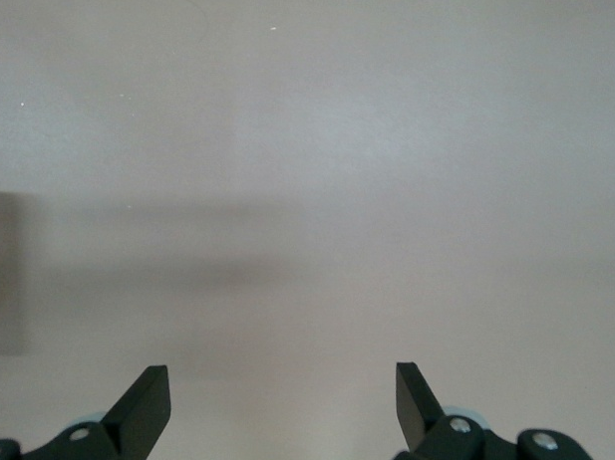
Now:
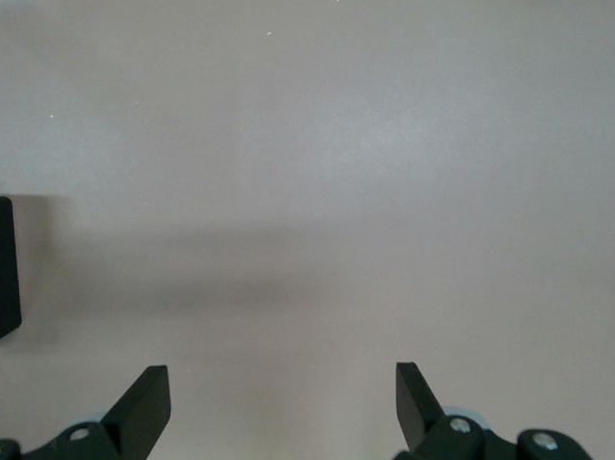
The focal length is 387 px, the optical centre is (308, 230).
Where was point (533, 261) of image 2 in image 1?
[531, 277]
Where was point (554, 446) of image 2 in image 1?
on the gripper
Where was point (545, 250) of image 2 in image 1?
[544, 266]
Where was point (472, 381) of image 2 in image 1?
[465, 395]
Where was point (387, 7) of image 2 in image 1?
[398, 6]
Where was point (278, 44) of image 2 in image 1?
[281, 38]
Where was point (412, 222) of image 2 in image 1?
[413, 234]
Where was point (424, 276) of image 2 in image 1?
[422, 289]
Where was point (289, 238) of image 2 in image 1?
[285, 247]
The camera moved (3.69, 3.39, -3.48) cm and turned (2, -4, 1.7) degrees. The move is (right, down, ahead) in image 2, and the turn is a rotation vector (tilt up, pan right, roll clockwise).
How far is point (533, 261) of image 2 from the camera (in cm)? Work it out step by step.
Match in image 1: (531, 277)
Lens distortion: small
Without the rotation = (531, 277) rotated by (-2, 4, -1.7) degrees = (571, 286)
Shift in x = 571 - 533 = 38 px
Pixels from centre = 571 - 308 = 263 px
Depth = (focal length × move right - pixels from centre × move ahead) / shift = (387 × 3.69 - 263 × (-3.48)) / 38 = (1428.03 - (-915.24)) / 38 = 2343.27 / 38 = 61.7 cm
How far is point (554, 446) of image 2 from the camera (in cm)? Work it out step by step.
Match in image 1: it moves with the camera, so can't triangulate
Depth by eye ≈ 9.3 cm
